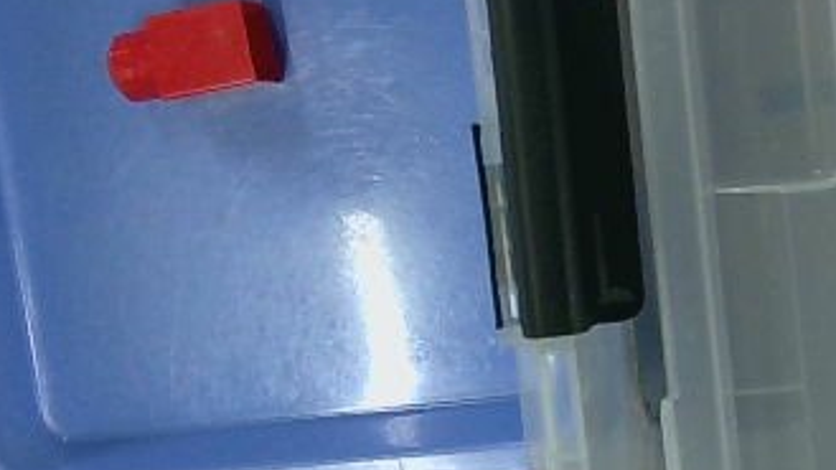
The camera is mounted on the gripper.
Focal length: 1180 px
Input: Does a 1 centimeter opening suffice to grasp the red block across its width? Yes or no?
Output: No.
Input: Estimate the actual length of the red block.
Output: 6.1 centimeters.
Input: What's the z-distance of the red block from the camera?
Output: 43.4 centimeters.
